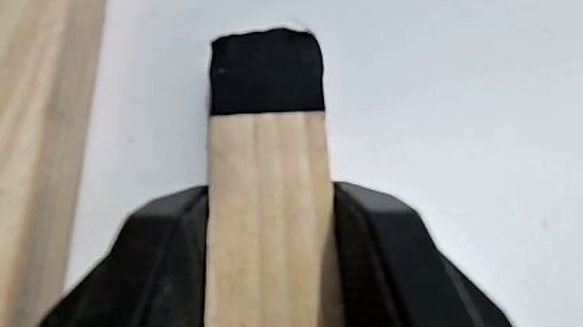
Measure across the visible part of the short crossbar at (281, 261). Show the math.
Physical size ≈ 2.7 cm
Endpoints: (207, 261), (335, 261)
Size in pixels = 335 - 207 = 128 px
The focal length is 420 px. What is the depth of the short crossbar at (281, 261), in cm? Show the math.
Distance from the camera = focal length × physical size / size in pixels = 420 × 2.7 / 128 = 8.9 cm
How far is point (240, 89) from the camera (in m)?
0.101
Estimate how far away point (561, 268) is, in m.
0.097
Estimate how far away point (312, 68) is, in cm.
10.2
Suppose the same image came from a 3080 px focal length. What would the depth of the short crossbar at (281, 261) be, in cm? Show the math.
Distance from the camera = focal length × physical size / size in pixels = 3080 × 2.7 / 128 = 65.0 cm
